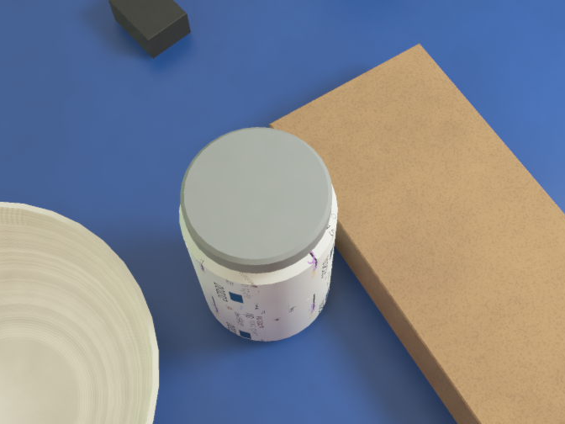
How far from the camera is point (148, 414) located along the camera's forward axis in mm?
358

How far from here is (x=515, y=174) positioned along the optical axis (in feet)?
1.46

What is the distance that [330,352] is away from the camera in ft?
1.45

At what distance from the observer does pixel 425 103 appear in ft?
1.53

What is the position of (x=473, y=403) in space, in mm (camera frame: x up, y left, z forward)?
(-98, -98, 391)

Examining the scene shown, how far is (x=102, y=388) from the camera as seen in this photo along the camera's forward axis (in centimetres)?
42.7

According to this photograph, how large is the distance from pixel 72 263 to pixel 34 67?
0.579 feet

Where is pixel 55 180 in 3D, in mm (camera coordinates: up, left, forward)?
(21, 149, 492)

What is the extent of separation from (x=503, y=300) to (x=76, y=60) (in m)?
0.33

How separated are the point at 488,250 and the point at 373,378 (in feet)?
0.32

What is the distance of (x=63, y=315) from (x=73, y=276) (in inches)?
1.12

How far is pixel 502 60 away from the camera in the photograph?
1.715 feet

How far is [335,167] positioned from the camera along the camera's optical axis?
0.45 meters

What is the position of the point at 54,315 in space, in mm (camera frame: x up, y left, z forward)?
(-61, 135, 444)

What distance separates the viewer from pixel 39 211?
1.322 ft

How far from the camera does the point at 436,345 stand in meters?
0.40

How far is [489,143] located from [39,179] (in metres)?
0.29
